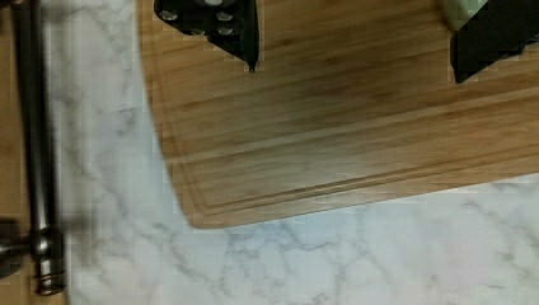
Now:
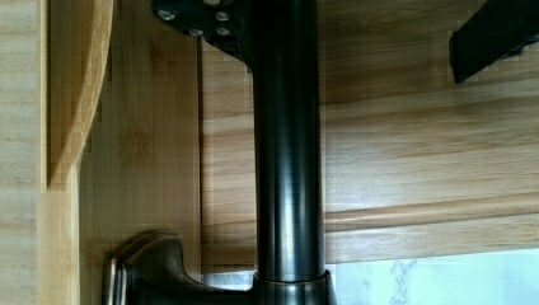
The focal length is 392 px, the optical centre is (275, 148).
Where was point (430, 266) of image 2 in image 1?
[373, 206]
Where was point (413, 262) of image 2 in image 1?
[365, 205]
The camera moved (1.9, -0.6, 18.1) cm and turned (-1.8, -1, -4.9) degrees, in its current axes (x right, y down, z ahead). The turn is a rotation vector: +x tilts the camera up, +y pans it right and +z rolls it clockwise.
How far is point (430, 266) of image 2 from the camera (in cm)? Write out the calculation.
Same point in image 1: (373, 206)
Lens distortion: small
Without the rotation = (373, 206) rotated by (1.8, 1, 4.9) degrees = (375, 202)
Parallax in y = 202 − 266 = -64 px
Pixels from centre = 202 − 148 = 54 px
Depth = (focal length × move down − pixels from centre × move ahead) / parallax = (392 × (-0.6) − 54 × 18.1) / (-64) = (-235.2 − 977.4) / (-64) = -1212.6 / (-64) = 18.9 cm
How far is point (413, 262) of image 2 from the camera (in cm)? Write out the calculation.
Same point in image 1: (365, 205)
Lens distortion: small
Without the rotation = (365, 205) rotated by (1.8, 1, 4.9) degrees = (367, 200)
Parallax in y = 200 − 262 = -62 px
Pixels from centre = 200 − 148 = 52 px
Depth = (focal length × move down − pixels from centre × move ahead) / parallax = (392 × (-0.6) − 52 × 18.1) / (-62) = (-235.2 − 941.2) / (-62) = -1176.4 / (-62) = 19.0 cm
